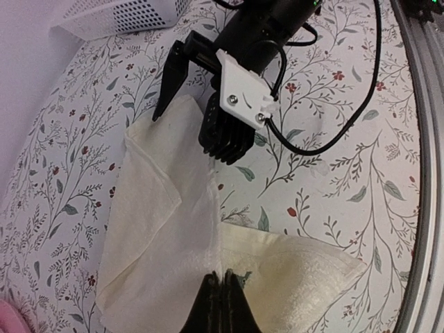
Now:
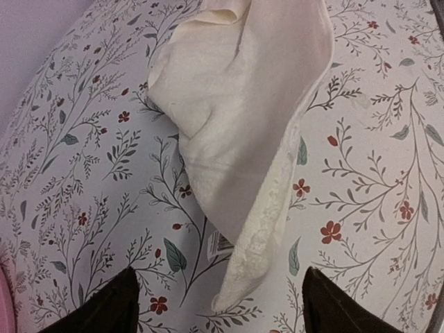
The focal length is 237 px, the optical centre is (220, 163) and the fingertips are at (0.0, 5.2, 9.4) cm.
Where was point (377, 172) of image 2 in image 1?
[332, 236]
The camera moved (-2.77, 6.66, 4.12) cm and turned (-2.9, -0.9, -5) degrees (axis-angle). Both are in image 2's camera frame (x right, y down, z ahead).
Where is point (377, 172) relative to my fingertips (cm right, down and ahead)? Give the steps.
Match in image 1: (332, 236)
Lens distortion: too large to triangulate
Depth ≈ 18.2 cm
Right of the camera ≈ 14.3 cm
Down from the camera ≈ 0.8 cm
Offset = (right, down, depth) − fingertips = (14.3, 0.8, 18.2) − (0.0, 5.2, 9.4) = (14.3, -4.4, 8.8) cm
Between the fingers? no
